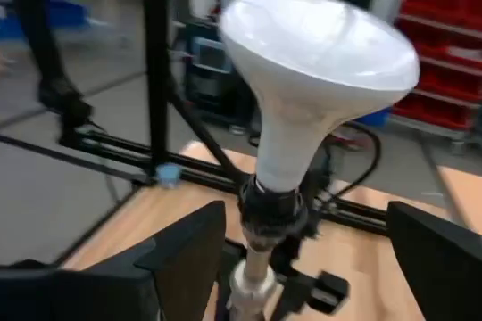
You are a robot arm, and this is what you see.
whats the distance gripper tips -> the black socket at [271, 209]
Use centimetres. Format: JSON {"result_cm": 8.3}
